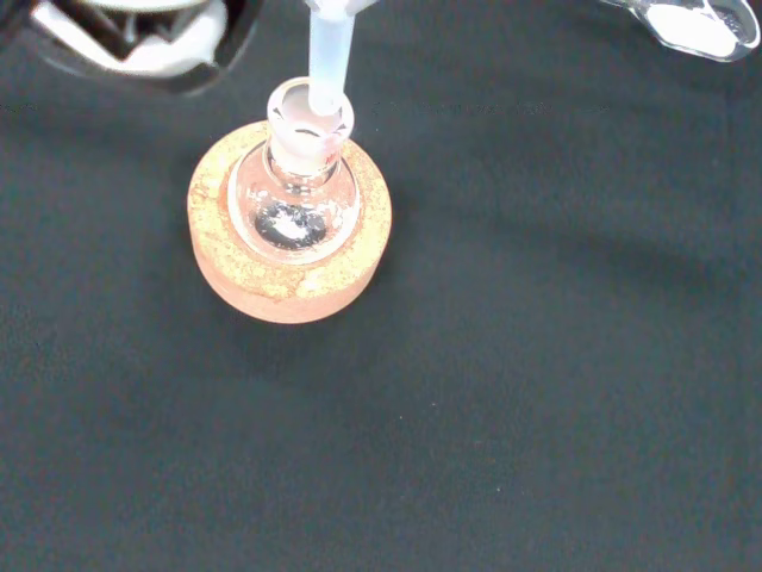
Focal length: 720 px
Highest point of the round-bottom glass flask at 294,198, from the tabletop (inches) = 3.6
